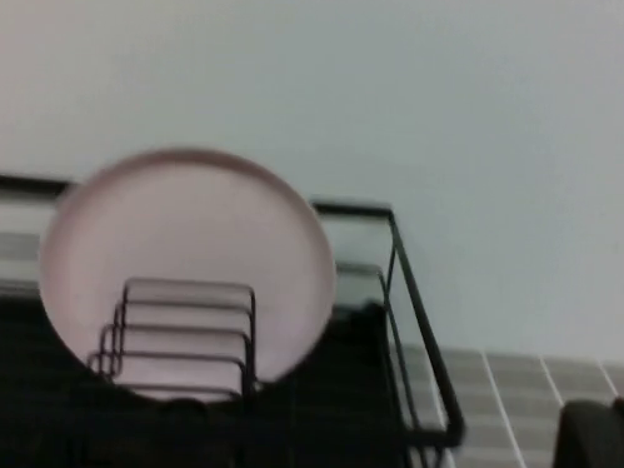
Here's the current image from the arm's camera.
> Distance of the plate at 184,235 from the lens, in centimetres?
Approximately 48 centimetres.
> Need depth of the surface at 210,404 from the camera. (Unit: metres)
Approximately 0.46 metres.
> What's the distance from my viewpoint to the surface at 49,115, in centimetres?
Approximately 55 centimetres.
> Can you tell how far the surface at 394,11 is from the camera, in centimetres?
Approximately 51 centimetres.
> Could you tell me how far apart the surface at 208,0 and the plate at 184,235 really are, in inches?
Approximately 6 inches.
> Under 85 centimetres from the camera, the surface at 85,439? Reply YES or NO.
YES.
